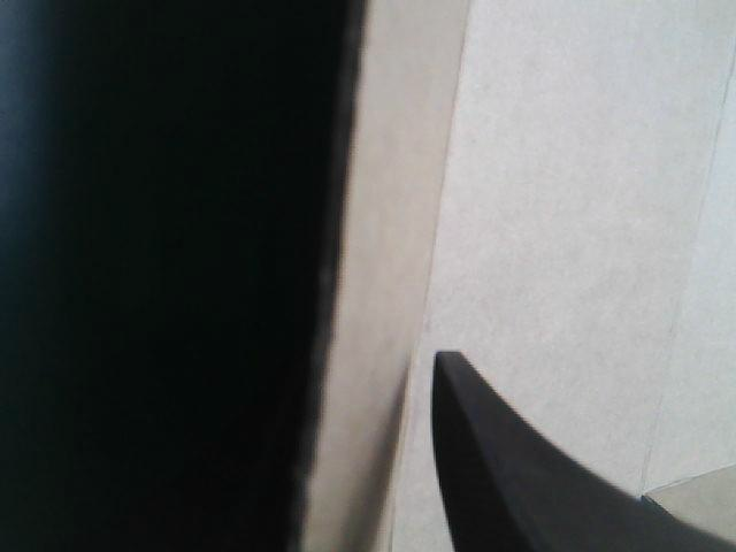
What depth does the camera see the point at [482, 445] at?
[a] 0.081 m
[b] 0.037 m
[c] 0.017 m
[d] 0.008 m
a
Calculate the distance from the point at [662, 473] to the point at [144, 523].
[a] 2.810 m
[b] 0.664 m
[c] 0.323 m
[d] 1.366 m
c
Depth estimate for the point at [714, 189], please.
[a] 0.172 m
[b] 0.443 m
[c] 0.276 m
c
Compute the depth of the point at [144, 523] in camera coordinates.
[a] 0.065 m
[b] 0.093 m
a
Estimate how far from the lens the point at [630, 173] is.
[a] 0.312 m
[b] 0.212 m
b
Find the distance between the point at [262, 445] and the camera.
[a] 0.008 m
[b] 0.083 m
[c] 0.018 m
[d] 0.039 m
b
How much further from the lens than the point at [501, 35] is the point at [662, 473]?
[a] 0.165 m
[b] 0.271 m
a
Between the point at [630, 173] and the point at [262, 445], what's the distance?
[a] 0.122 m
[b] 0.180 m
b
